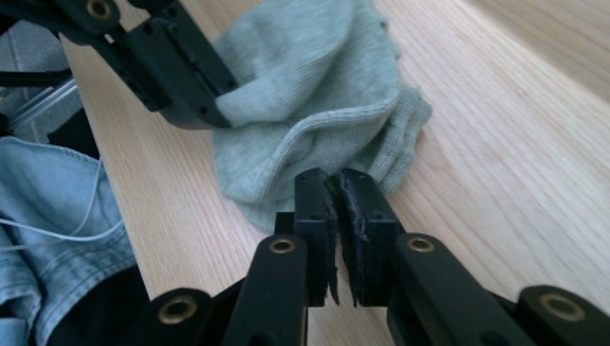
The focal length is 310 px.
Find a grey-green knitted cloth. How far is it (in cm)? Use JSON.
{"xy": [340, 78], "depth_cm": 11.0}
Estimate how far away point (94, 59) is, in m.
0.178
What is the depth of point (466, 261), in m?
0.099
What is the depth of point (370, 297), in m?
0.071
